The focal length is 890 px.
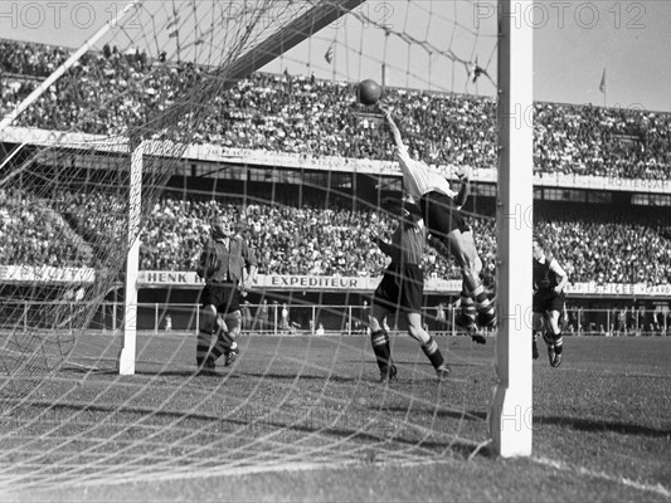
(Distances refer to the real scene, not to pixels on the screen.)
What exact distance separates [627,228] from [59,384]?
121ft

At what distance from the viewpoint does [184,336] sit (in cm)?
2210

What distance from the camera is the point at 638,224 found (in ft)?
141

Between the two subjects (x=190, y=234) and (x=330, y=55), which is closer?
(x=330, y=55)

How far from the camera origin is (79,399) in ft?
26.7

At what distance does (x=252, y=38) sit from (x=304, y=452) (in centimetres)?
461

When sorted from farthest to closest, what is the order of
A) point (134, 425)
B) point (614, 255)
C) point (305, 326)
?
1. point (614, 255)
2. point (305, 326)
3. point (134, 425)

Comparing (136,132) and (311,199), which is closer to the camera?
(136,132)

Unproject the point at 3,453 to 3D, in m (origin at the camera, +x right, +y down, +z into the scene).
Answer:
(-1.96, 1.19, 5.27)

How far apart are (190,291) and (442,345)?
494 inches

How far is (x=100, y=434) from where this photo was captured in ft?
19.6

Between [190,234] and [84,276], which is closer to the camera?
[84,276]

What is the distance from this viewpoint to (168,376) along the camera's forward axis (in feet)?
36.0

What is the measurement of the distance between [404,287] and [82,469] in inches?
216

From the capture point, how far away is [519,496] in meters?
3.99

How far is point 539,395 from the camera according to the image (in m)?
8.77

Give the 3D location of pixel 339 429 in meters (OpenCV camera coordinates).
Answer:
(0.03, 1.21, 6.02)

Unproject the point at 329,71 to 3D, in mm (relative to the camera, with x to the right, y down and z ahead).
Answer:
(-52, -1489, 7317)

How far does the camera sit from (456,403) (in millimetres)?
7583

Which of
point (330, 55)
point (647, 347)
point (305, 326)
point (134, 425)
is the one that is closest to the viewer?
point (134, 425)

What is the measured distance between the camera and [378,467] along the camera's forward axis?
465 centimetres

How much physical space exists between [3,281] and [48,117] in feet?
61.9

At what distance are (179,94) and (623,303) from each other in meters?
35.0
